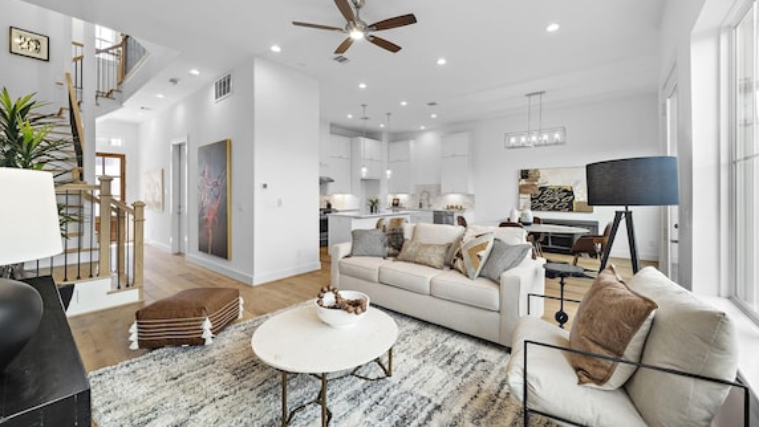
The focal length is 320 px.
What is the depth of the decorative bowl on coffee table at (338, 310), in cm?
201.6
